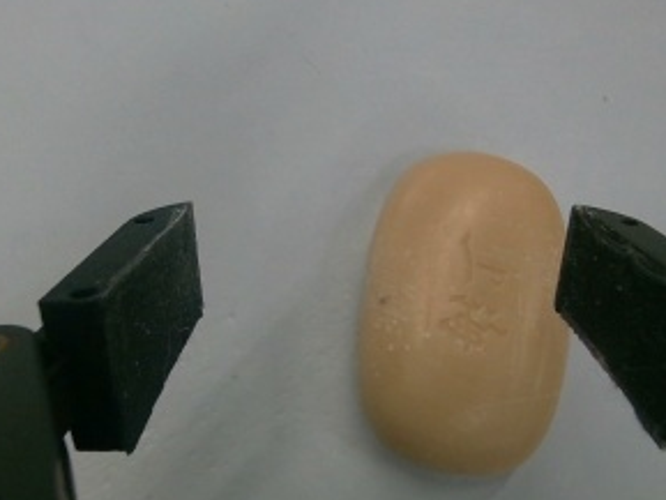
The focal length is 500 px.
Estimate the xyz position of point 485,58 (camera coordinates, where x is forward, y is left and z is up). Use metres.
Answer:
(0.185, -0.057, 0.072)

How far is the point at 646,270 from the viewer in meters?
0.08

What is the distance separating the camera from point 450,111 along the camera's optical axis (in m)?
0.18

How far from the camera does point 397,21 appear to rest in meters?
0.19

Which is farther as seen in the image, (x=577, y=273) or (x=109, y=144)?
(x=109, y=144)

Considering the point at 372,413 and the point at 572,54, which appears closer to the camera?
the point at 372,413

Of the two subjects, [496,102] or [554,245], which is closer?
[554,245]

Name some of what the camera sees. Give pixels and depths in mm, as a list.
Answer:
- soap bar [462, 314]: 132 mm

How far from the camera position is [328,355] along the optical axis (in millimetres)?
155

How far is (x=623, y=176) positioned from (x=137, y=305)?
165 millimetres

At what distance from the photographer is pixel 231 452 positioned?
14.7 cm

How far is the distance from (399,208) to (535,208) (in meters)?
0.04

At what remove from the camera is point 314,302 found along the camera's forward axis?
0.524ft

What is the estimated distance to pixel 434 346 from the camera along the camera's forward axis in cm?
13.0

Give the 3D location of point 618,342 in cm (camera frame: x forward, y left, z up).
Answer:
(8.5, -5.0, -1.6)

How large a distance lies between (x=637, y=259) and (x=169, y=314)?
0.266 feet

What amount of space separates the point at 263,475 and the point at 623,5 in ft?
0.70

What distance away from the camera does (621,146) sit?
0.571 ft
